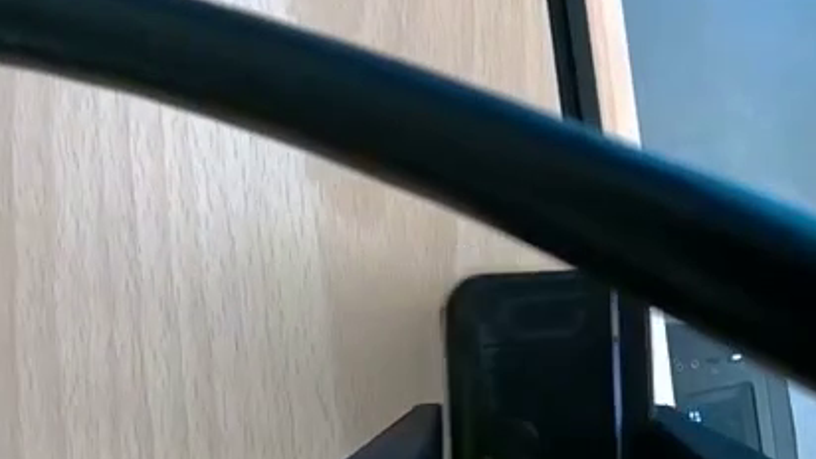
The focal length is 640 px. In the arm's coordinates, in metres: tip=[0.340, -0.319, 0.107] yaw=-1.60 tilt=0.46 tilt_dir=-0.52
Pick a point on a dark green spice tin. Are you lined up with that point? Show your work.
Dark green spice tin: at (533, 456)
Where the gripper would land: (550, 430)
Error right in the picture ~ -0.008 m
Error up in the picture ~ -0.001 m
Picture right, in the arm's axes = (cos(yaw), sin(yaw)) = (cos(-1.60), sin(-1.60)) = (-0.029, -1.000)
Picture up, in the arm's axes = (-sin(yaw), cos(yaw)) = (1.000, -0.029)
Move = error right * picture right + error up * picture up = -0.008 * (-0.029, -1.000) + (-0.001) * (1.000, -0.029) = (-0.001, 0.008) m
New position = tip + move = (0.340, -0.319) + (-0.001, 0.008) = (0.339, -0.311) m
Distance to move = sqrt((-0.001)**2 + 0.008**2) = 0.008 m
Lined up (within 0.02 m)? 0.008 < 0.02, so yes
